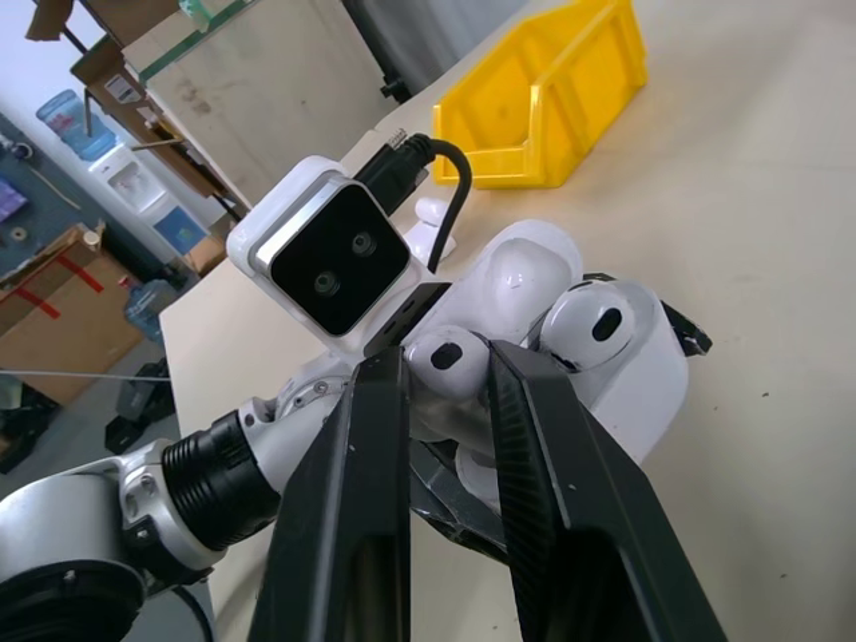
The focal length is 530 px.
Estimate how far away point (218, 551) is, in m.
0.24
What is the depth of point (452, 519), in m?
0.13
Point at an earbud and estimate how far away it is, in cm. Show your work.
Location: (590, 324)
Edges: (556, 303), (624, 348)
Apparent span = sqrt((624 - 556)**2 + (348 - 303)**2) = 82 px
Actual span ~ 1.7 cm
Depth = focal length * actual span / apparent span = 530 * 1.7 / 82 = 11.0 cm
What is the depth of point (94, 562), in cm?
20.6
